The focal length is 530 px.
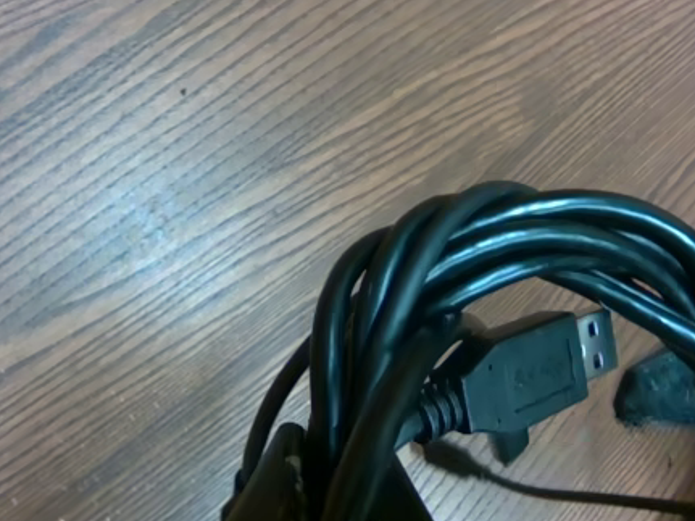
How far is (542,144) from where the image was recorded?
36.6 centimetres

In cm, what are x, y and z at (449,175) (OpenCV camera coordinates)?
(6.5, -5.4, 33.6)

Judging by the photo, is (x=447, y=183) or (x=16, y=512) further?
(x=447, y=183)

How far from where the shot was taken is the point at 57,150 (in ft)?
0.838

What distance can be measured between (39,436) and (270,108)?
8.00 inches

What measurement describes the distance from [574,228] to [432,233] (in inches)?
1.04

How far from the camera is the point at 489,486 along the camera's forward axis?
1.051ft

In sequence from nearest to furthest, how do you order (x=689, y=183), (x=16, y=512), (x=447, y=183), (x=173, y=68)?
1. (x=16, y=512)
2. (x=173, y=68)
3. (x=447, y=183)
4. (x=689, y=183)

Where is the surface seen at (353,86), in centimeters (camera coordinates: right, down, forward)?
(0.4, -10.5, 31.9)

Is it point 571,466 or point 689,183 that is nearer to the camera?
point 571,466

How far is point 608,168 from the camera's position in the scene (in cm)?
38.6

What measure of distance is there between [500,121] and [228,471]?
27.6 centimetres

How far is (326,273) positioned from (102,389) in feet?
0.424

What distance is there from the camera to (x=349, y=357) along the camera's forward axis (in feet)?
0.297

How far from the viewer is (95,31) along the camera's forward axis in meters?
0.269

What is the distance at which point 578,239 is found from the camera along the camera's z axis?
0.094 metres

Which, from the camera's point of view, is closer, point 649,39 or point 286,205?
point 286,205

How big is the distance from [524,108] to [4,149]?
1.029 feet

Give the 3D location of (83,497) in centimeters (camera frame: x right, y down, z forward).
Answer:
(-12.5, 11.2, 24.2)

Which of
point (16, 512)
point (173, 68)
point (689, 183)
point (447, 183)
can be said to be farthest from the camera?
point (689, 183)

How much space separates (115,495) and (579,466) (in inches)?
11.24

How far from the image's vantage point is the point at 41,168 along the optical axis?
0.827ft

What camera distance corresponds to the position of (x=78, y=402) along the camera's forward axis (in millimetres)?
246
